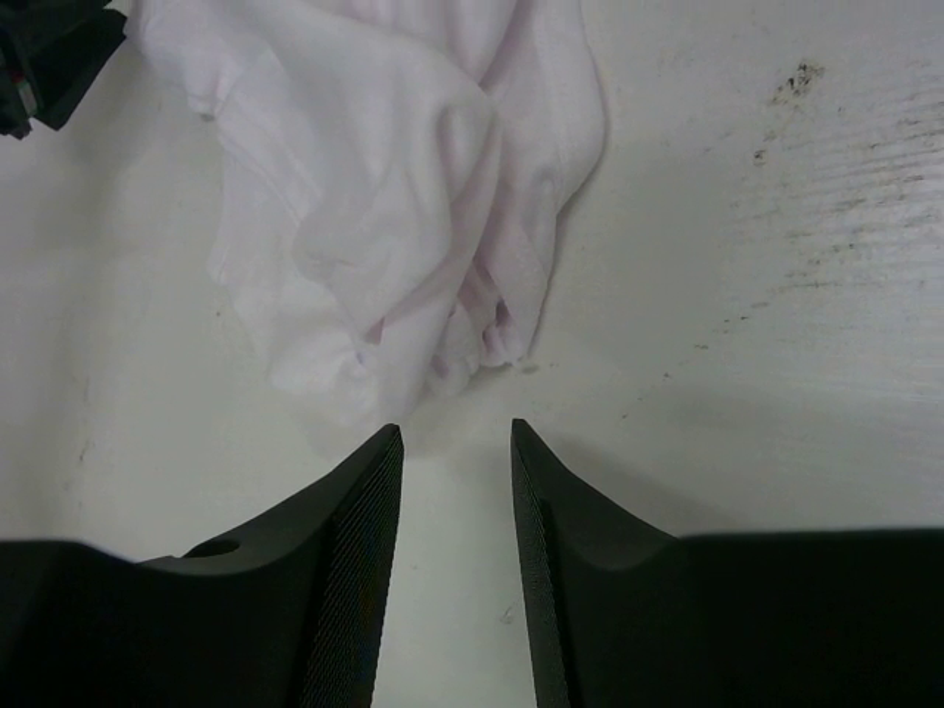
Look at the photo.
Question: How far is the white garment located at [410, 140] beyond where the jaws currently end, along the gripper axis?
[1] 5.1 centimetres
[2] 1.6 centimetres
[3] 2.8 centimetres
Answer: [1]

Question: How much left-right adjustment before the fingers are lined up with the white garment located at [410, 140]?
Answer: left 1.0 centimetres

